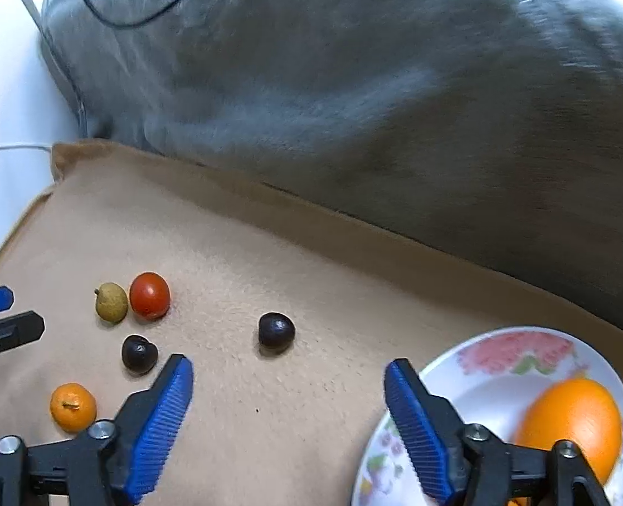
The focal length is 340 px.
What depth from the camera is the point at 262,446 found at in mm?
182

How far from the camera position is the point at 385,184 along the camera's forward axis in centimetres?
17.9

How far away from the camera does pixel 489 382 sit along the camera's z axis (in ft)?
0.548

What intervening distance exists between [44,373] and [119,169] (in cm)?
23.0

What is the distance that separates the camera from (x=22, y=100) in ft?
0.871

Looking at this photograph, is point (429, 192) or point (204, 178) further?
point (204, 178)

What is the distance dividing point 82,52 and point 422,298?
0.382m

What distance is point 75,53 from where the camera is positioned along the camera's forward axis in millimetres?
249

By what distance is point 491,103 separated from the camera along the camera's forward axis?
113 mm

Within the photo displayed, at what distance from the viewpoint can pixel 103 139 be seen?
0.334 metres

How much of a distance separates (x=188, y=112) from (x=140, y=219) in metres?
0.125

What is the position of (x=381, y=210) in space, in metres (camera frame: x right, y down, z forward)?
(0.042, -0.025, 0.200)

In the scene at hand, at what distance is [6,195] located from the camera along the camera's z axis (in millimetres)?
292

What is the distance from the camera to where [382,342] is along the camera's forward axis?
0.671 feet

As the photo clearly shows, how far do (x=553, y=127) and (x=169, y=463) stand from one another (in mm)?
277

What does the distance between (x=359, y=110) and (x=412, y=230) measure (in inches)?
3.27

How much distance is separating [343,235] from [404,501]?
17.8cm

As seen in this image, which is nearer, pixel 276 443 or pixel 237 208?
pixel 276 443

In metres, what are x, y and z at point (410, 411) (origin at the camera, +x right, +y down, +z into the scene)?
(0.028, 0.043, 0.085)

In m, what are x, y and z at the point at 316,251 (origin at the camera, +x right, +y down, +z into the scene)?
(0.004, -0.001, 0.243)
